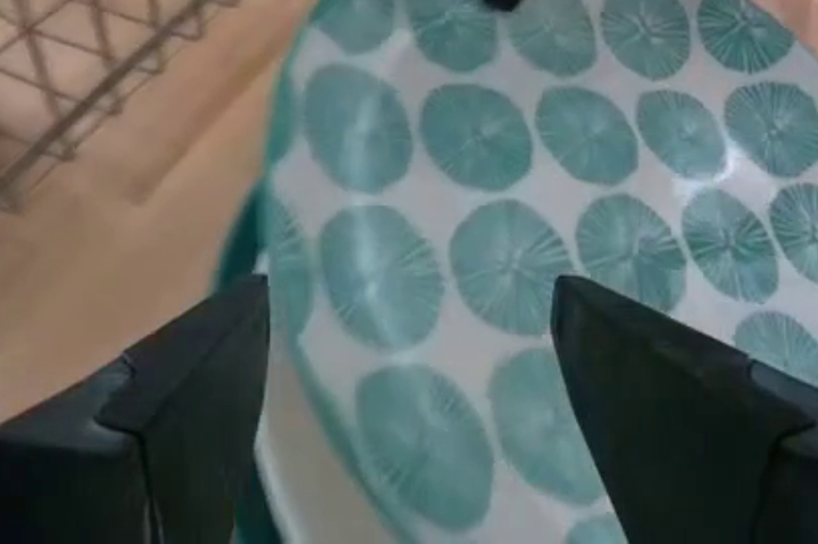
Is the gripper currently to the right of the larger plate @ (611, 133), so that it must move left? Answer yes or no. no
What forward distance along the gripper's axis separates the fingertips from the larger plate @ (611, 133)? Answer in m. 0.092 m
